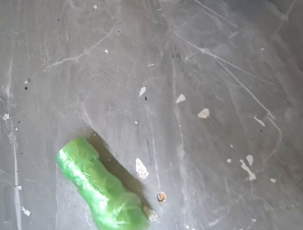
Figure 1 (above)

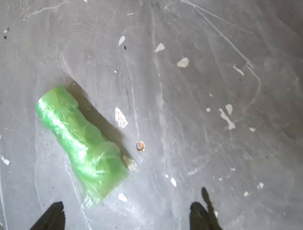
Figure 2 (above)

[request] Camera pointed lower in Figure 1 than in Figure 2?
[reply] No.
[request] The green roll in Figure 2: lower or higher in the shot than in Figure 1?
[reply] Higher.
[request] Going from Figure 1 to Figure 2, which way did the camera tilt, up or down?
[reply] Down.
